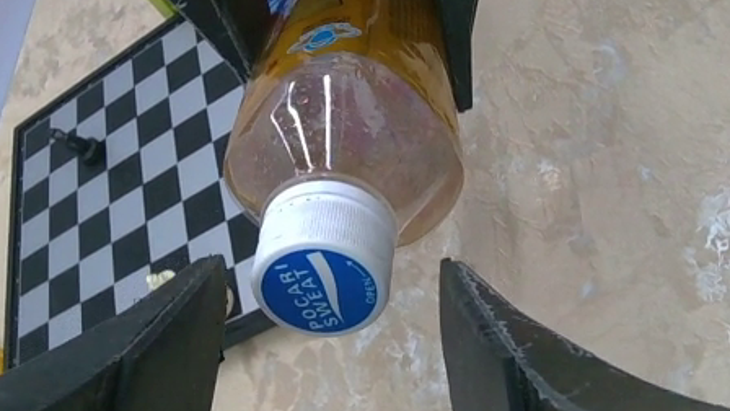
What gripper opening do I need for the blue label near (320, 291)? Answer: 0.024 m
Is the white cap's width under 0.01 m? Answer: Nope
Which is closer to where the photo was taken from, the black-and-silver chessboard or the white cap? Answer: The white cap
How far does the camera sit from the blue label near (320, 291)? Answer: 0.132 m
